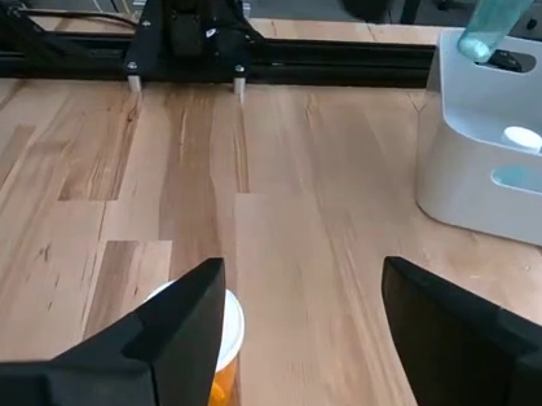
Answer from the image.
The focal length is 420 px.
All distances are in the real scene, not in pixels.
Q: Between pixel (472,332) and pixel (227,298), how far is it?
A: Estimated: 0.133 m.
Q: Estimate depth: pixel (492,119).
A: The camera is 0.428 m from pixel (492,119).
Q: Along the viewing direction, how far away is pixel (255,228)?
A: It's 0.305 m away.
